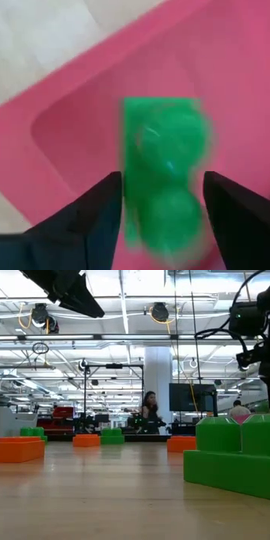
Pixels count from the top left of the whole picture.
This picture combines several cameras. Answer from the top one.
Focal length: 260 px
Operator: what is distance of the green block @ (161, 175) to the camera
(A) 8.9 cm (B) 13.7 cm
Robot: (A) 8.9 cm
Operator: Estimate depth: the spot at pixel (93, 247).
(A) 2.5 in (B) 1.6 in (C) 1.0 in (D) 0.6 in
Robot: (A) 2.5 in
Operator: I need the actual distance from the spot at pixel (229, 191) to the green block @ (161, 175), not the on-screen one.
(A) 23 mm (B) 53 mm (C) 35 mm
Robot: (A) 23 mm
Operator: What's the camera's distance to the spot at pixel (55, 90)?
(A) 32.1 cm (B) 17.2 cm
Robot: (B) 17.2 cm
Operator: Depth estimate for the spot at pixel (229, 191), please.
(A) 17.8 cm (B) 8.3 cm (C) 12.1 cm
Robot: (B) 8.3 cm
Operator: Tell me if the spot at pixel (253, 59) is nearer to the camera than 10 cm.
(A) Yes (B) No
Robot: (B) No
